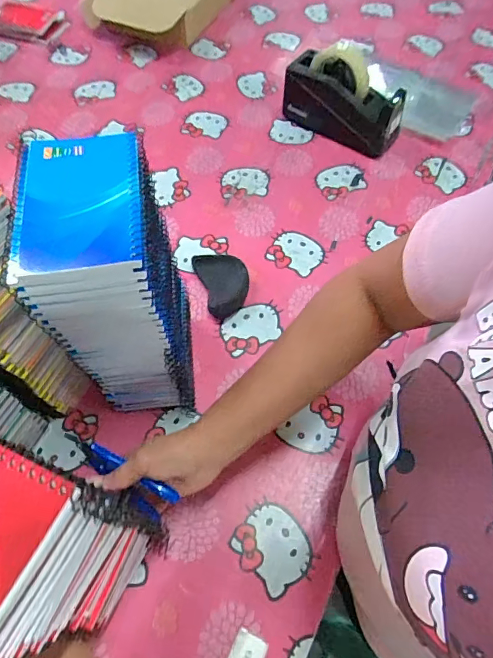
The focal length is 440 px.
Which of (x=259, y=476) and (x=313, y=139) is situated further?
(x=313, y=139)

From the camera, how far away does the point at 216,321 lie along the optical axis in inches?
23.40

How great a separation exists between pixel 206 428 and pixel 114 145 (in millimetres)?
248

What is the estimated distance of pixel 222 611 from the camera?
43.5cm

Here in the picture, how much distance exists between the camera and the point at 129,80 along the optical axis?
2.849 ft

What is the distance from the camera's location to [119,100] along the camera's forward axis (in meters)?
0.822

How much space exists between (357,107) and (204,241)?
34.9 cm

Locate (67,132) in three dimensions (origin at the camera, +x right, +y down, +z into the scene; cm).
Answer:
(-32.6, -35.7, 80.0)

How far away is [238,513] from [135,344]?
0.226 meters

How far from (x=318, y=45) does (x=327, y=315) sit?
0.803 m

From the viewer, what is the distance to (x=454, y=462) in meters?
0.262

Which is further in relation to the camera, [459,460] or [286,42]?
[286,42]

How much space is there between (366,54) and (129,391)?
0.843 m

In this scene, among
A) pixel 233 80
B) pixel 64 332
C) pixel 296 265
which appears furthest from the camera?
pixel 233 80

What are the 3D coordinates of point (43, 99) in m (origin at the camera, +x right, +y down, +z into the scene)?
(-0.396, -0.447, 0.855)

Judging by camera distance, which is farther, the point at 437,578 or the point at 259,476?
the point at 259,476

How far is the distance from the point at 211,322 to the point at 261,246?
5.82 inches

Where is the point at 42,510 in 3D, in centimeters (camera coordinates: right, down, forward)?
(-10.2, 9.0, 21.9)

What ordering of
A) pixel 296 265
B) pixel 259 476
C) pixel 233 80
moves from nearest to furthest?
pixel 259 476 < pixel 296 265 < pixel 233 80

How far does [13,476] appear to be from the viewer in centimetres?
22.5

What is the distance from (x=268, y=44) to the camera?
36.04 inches

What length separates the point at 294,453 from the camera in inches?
20.12

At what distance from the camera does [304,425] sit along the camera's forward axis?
526 millimetres
